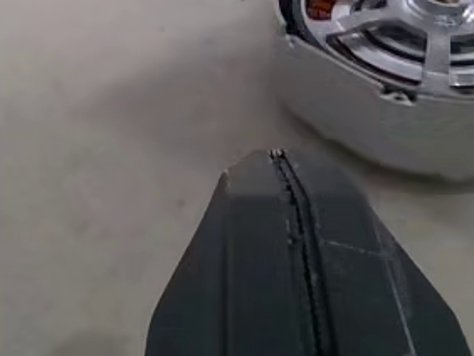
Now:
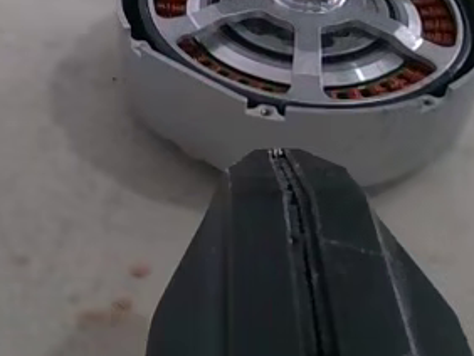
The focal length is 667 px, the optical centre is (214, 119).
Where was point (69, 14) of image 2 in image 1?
[223, 18]
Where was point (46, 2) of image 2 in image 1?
[203, 7]
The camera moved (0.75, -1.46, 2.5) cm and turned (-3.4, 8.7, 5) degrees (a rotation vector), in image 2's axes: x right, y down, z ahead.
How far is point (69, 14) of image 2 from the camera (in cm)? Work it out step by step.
In image 1: (223, 18)
Lens distortion: small
With the camera's turn undone = (223, 18) rotated by (3.4, -8.7, -5) degrees = (110, -20)
Parallax in x = 110 − 69 = 41 px
Pixels from centre = 110 − 214 = -104 px
Depth = (focal length × move right − pixels from centre × move ahead) / parallax = (667 × 0.75 − (-104) × 2.5) / 41 = (500.25 − (-260)) / 41 = 760.25 / 41 = 18.5 cm
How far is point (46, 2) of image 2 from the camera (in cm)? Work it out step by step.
In image 1: (203, 7)
Lens distortion: small
With the camera's turn undone = (203, 7) rotated by (3.4, -8.7, -5) degrees = (88, -30)
Parallax in x = 88 − 46 = 42 px
Pixels from centre = 88 − 214 = -126 px
Depth = (focal length × move right − pixels from centre × move ahead) / parallax = (667 × 0.75 − (-126) × 2.5) / 42 = (500.25 − (-315)) / 42 = 815.25 / 42 = 19.4 cm
